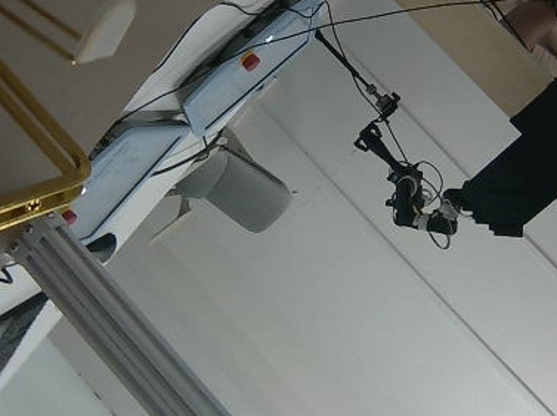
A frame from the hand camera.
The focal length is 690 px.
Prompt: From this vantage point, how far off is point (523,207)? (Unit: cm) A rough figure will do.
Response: 114 cm

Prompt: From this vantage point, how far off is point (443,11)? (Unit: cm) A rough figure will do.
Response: 112 cm

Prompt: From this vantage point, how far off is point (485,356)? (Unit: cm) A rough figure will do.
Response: 259 cm

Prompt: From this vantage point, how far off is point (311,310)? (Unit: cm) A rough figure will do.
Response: 284 cm

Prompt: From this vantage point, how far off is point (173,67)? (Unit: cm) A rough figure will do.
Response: 99 cm

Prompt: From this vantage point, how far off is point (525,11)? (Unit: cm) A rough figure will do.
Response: 134 cm

